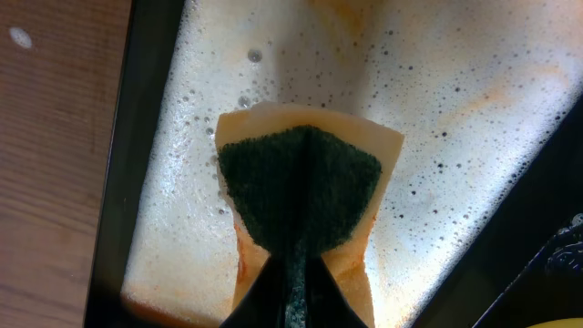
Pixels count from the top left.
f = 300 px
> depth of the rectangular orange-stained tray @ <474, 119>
~14.3cm
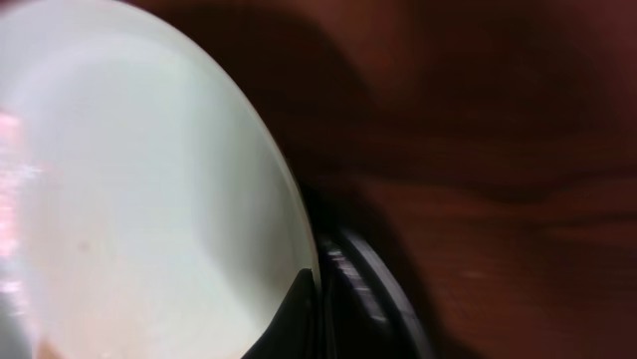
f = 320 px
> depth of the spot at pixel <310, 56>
~17.1cm
